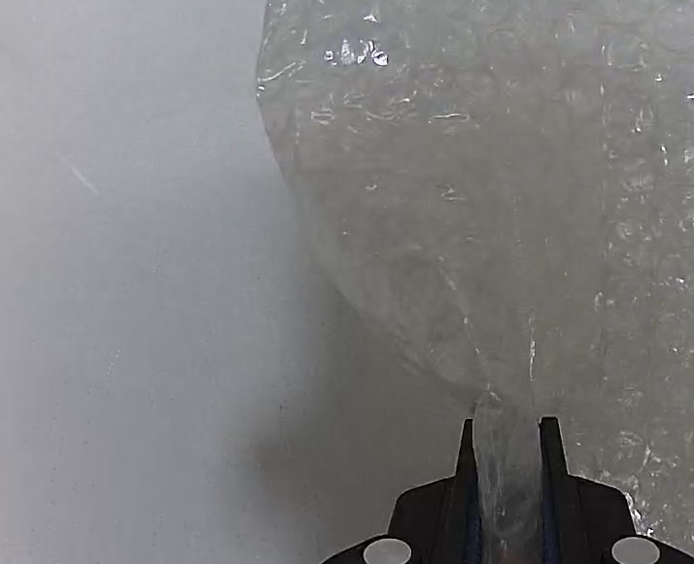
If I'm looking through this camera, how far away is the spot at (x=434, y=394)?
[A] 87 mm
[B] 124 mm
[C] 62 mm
B
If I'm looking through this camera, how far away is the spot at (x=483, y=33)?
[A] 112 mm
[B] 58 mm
A
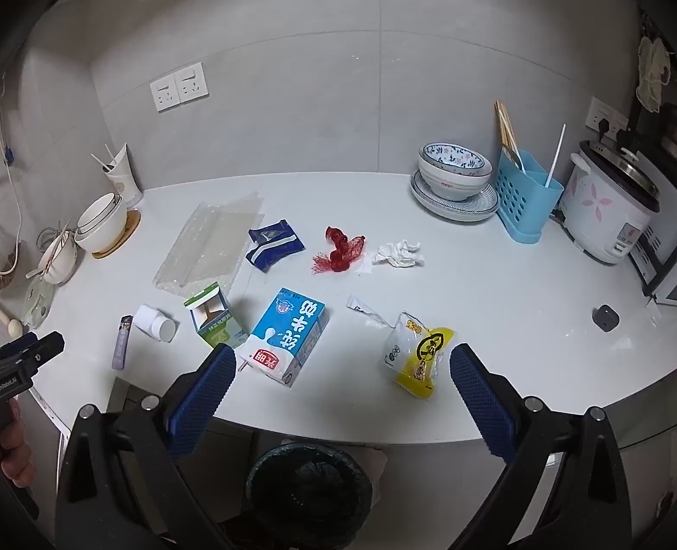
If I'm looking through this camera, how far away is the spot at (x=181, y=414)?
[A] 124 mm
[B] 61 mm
B
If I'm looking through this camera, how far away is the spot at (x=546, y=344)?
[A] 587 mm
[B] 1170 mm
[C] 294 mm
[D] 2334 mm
C
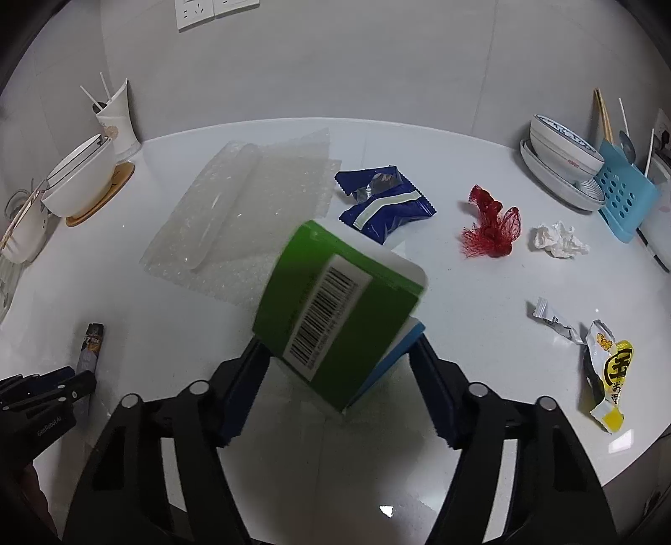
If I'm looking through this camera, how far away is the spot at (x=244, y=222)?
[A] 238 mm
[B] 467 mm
A
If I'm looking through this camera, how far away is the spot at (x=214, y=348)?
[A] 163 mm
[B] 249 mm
A
